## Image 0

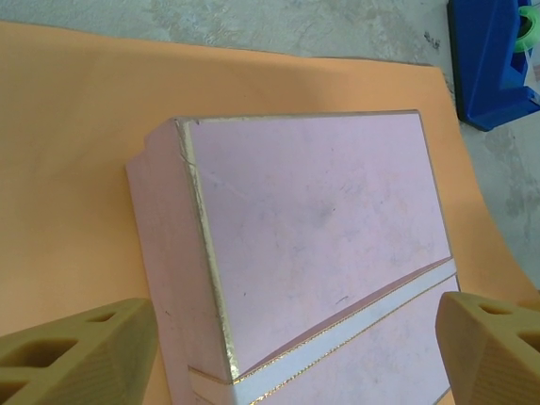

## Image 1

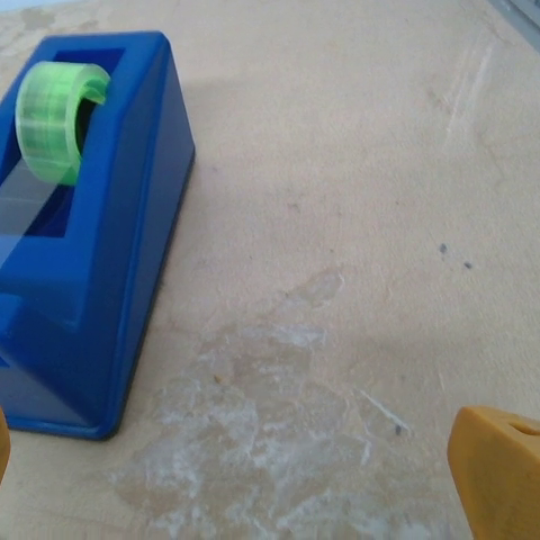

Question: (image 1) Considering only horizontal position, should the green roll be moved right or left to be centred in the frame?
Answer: right

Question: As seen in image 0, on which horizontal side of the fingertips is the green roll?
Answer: right

